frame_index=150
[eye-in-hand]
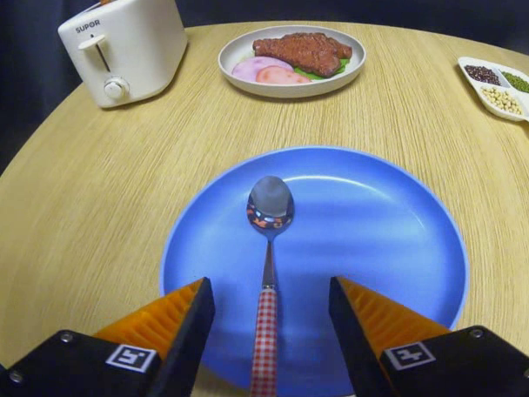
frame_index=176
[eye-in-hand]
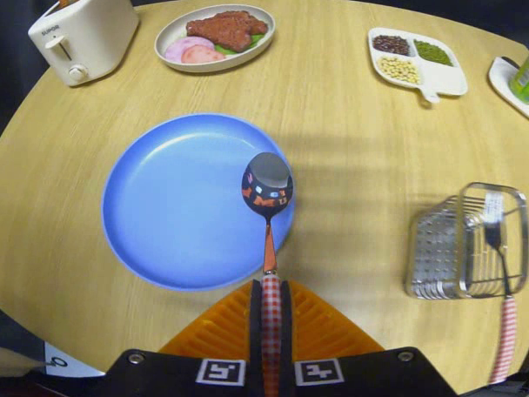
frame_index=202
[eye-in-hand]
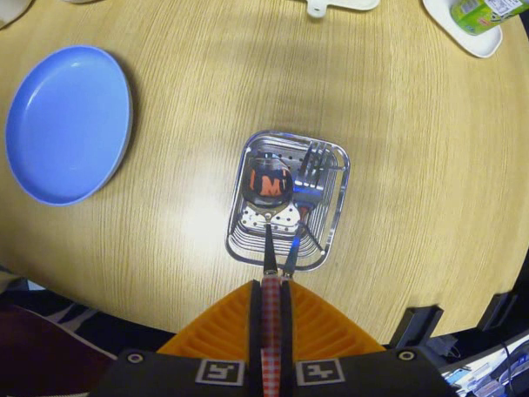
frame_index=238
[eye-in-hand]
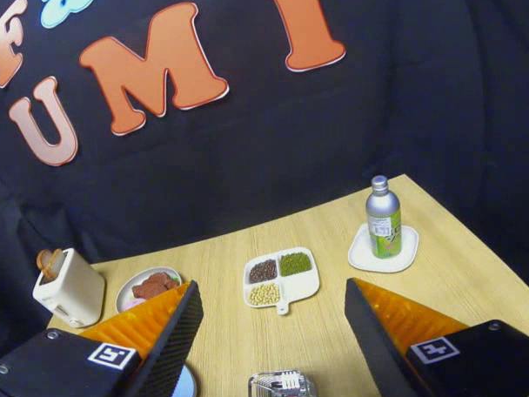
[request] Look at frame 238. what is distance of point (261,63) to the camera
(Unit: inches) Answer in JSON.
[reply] {"estimate_in": 23}
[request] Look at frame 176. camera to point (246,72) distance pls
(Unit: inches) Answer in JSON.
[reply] {"estimate_in": 14}
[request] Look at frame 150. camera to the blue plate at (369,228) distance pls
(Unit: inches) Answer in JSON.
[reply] {"estimate_in": 8}
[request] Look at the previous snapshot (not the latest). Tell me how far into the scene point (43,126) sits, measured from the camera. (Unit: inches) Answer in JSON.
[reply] {"estimate_in": 10}
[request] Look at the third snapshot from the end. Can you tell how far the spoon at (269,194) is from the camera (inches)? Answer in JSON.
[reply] {"estimate_in": 7}
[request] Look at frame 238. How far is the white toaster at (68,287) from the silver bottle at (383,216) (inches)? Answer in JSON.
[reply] {"estimate_in": 27}
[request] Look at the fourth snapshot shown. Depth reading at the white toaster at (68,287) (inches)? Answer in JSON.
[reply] {"estimate_in": 20}
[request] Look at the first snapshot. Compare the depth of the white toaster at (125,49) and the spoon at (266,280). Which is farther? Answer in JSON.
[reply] {"estimate": "white toaster"}
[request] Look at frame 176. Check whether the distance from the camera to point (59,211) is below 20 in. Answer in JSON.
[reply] {"estimate": true}
